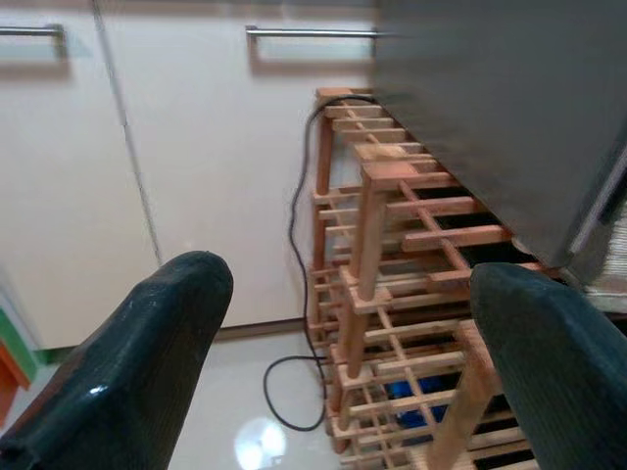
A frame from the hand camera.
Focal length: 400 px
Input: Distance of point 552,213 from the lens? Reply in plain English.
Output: Maybe 10.2 inches.
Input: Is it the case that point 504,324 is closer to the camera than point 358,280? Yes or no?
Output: Yes.
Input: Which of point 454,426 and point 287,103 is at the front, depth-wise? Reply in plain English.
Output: The closer one is point 454,426.
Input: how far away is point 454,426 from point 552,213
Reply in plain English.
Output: Around 7.4 inches, point to point.
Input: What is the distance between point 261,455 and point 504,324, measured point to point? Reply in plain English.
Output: I get 33.0 inches.
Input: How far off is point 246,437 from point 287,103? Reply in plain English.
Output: Roughly 26.0 inches in a straight line.
